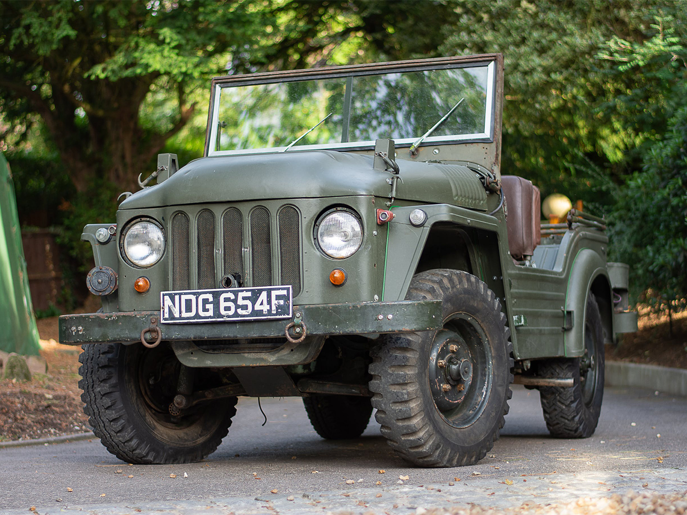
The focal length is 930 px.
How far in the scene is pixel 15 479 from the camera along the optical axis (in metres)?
5.58

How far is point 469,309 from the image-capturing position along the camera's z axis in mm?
5597

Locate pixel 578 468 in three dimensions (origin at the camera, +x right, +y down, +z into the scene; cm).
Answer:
(140, 125, 552)

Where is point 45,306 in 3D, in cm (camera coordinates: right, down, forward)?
(-656, 107, 2043)

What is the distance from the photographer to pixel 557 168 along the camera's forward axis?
19.5m

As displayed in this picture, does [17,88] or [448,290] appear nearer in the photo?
[448,290]

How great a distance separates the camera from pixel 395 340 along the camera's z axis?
17.0 feet

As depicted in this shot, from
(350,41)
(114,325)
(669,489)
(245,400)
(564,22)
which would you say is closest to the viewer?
(669,489)

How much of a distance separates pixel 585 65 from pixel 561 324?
9.28 metres

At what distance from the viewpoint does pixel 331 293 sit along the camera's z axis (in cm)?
517

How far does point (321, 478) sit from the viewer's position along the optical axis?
17.3 ft

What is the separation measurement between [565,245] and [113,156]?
44.4 feet

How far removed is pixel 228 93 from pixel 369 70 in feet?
4.01

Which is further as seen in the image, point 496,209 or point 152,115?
point 152,115

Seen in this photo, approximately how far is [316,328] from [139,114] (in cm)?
1832

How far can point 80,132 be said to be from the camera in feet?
65.2

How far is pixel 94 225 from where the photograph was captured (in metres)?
5.74

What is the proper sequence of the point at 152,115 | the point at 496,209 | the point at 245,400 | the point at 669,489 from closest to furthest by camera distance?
1. the point at 669,489
2. the point at 496,209
3. the point at 245,400
4. the point at 152,115

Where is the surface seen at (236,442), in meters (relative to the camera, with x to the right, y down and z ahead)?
(-0.93, 1.60, 8.01)

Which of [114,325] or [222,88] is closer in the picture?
[114,325]

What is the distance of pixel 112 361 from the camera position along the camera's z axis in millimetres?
5800

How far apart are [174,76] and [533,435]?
1064 centimetres

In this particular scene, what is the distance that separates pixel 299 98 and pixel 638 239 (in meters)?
8.40
